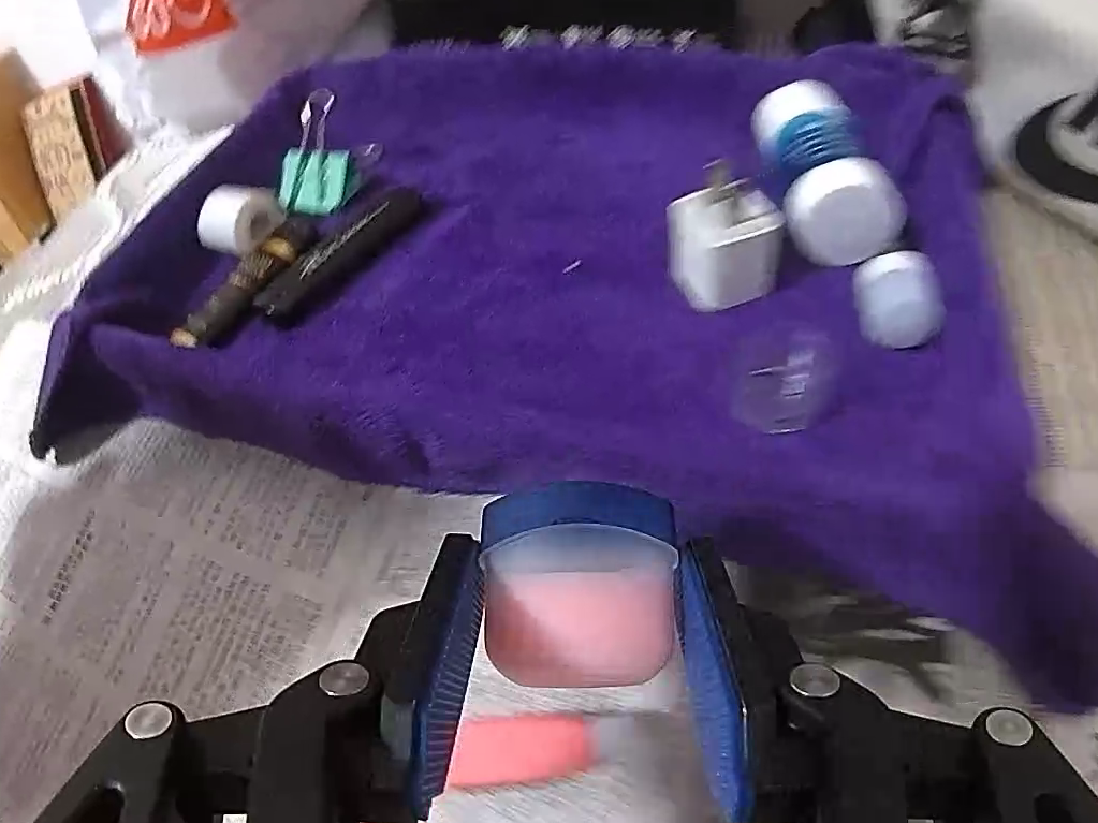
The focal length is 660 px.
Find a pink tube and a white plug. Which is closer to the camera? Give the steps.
Pink tube: pixel (518, 749), depth ≈ 12.8 cm
White plug: pixel (722, 253), depth ≈ 19.2 cm
Comparison: 12.8 < 19.2
Answer: pink tube
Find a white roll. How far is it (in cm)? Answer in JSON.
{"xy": [234, 218], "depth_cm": 24.2}
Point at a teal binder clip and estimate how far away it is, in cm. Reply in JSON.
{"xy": [317, 178], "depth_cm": 27.0}
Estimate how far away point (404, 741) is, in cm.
6.9
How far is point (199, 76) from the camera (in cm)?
32.4
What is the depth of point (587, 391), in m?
0.20
